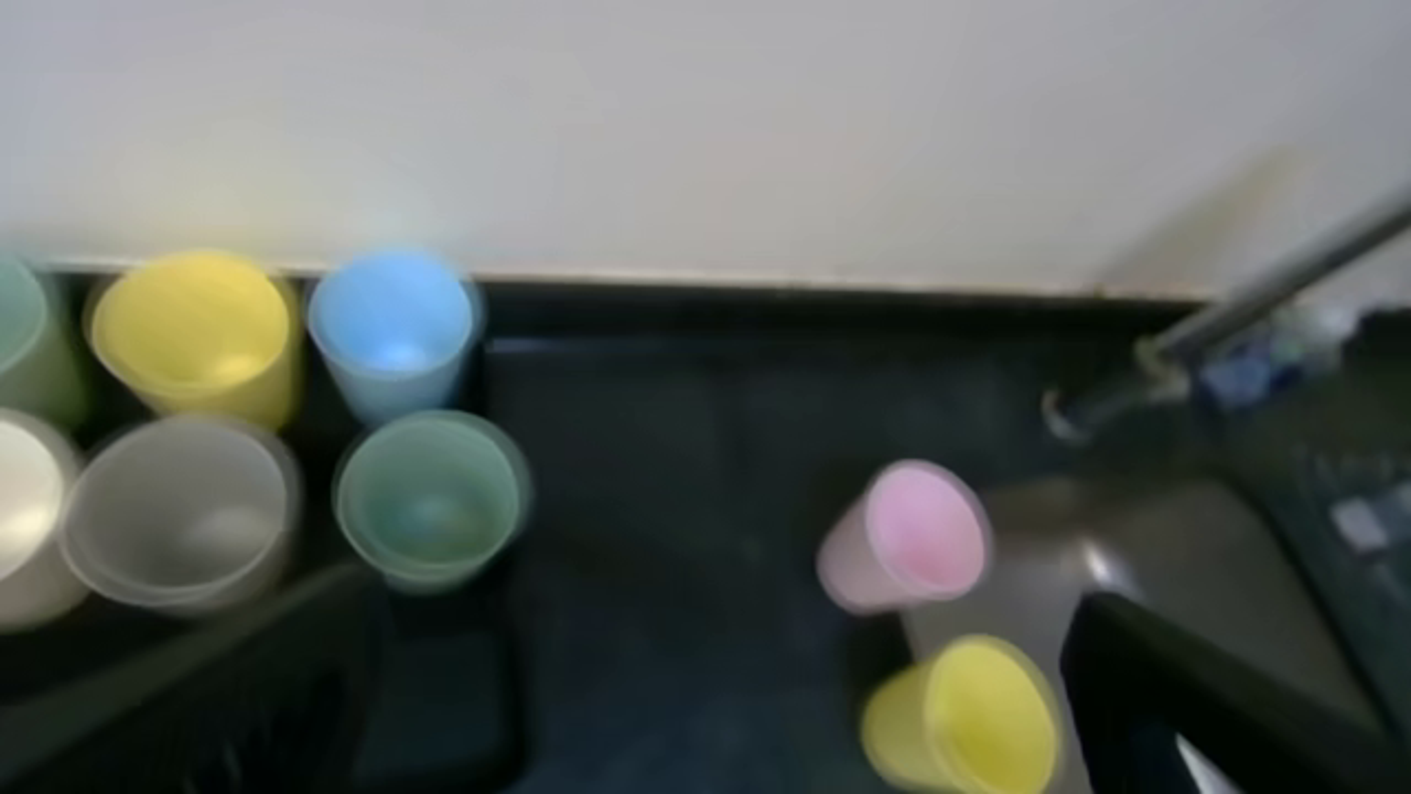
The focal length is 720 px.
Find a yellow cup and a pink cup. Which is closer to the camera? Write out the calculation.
Yellow cup: at (962, 735), depth ≈ 38.5 cm
Pink cup: at (905, 554), depth ≈ 42.5 cm
Compare the depths: 38.5 < 42.5
Closer to the camera: yellow cup
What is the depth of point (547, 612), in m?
0.391
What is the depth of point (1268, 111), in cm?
46.2
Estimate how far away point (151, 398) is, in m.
0.303
